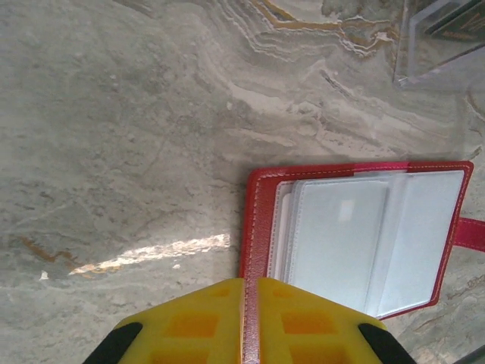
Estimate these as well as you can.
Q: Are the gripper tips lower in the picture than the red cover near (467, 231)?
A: Yes
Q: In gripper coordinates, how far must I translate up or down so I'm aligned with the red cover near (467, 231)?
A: Down by 4.5 cm
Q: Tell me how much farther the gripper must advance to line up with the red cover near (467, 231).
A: 9.9 cm
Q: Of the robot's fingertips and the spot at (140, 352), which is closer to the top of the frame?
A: The robot's fingertips
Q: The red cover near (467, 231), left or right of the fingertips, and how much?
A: Right by 14.8 cm
